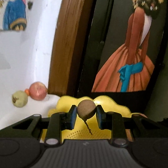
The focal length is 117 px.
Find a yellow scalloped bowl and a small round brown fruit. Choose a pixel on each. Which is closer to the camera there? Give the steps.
Yellow scalloped bowl: at (105, 102), depth ≈ 28.7 cm
Small round brown fruit: at (86, 109), depth ≈ 13.4 cm
Depths: 13.4 < 28.7
Answer: small round brown fruit
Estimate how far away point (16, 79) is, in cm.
32.5
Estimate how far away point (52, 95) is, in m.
0.438
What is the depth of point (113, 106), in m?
0.282
